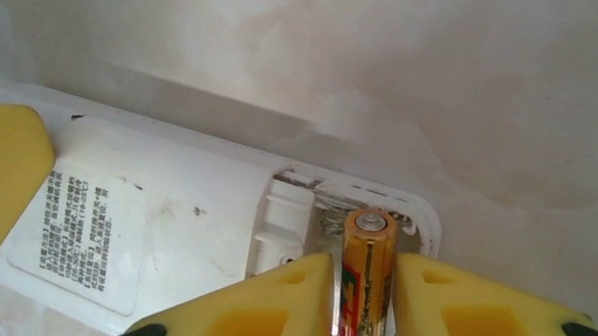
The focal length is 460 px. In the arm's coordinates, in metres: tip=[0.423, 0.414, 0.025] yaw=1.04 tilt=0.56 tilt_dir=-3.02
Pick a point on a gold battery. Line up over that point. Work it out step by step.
Gold battery: at (369, 253)
Going straight down, the gripper lands at: (366, 276)
Gap right in the picture ≈ 0.004 m
Gap up in the picture ≈ 0.008 m
Picture right, in the arm's axes = (cos(yaw), sin(yaw)) = (cos(1.04), sin(1.04)) = (0.506, 0.862)
Picture up, in the arm's axes = (-sin(yaw), cos(yaw)) = (-0.862, 0.506)
Move = gap right · picture right + gap up · picture up = 0.004 · (0.506, 0.862) + 0.008 · (-0.862, 0.506) = (-0.005, 0.007) m
New position = tip + move = (0.423, 0.414) + (-0.005, 0.007) = (0.418, 0.421) m
Length of the move = √((-0.005)² + 0.007²) = 0.009 m
Lined up to begin with (within 0.02 m)? 0.009 < 0.02, so yes
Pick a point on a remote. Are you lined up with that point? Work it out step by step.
Remote: at (177, 209)
Going straight down, the gripper lands at: (366, 276)
Gap right in the picture ≈ -0.042 m
Gap up in the picture ≈ 0.012 m
Picture right, in the arm's axes = (cos(yaw), sin(yaw)) = (cos(1.04), sin(1.04)) = (0.506, 0.862)
Picture up, in the arm's axes = (-sin(yaw), cos(yaw)) = (-0.862, 0.506)
Move = gap right · picture right + gap up · picture up = -0.042 · (0.506, 0.862) + 0.012 · (-0.862, 0.506) = (-0.032, -0.030) m
New position = tip + move = (0.423, 0.414) + (-0.032, -0.030) = (0.391, 0.384) m
Length of the move = √((-0.032)² + (-0.030)²) = 0.044 m
Lined up (within 0.02 m)? 0.044 ≥ 0.02, so no
